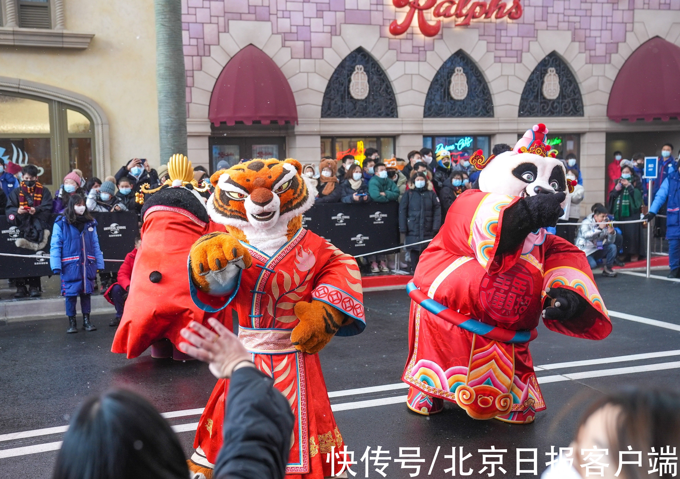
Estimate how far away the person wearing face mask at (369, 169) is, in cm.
1099.2
